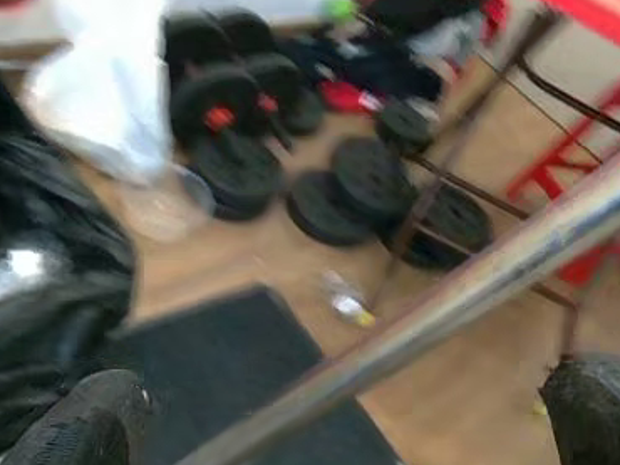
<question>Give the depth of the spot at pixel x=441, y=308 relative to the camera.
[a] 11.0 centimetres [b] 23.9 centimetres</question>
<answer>[b] 23.9 centimetres</answer>
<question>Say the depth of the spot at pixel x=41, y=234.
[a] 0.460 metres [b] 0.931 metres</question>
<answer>[b] 0.931 metres</answer>
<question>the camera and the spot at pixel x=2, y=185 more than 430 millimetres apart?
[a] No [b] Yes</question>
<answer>[b] Yes</answer>
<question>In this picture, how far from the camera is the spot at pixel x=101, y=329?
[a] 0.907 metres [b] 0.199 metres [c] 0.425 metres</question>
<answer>[a] 0.907 metres</answer>
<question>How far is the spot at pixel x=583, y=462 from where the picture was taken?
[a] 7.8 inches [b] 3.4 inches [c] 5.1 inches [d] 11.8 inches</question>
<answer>[b] 3.4 inches</answer>
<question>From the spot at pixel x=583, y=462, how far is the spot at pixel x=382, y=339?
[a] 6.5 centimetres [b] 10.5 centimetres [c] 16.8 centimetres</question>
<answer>[c] 16.8 centimetres</answer>
